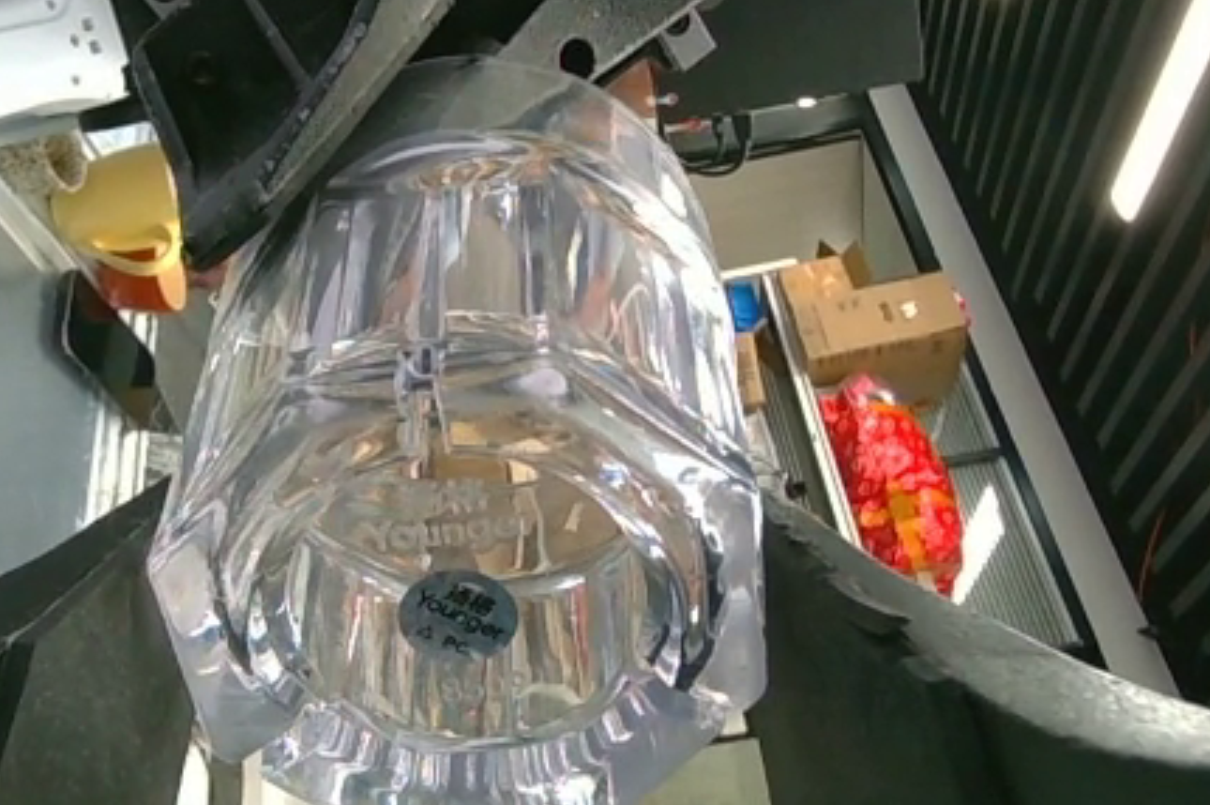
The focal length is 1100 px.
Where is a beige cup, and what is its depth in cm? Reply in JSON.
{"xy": [122, 218], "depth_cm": 81.7}
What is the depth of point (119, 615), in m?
0.100
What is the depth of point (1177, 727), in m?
0.065
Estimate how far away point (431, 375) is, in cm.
10.4
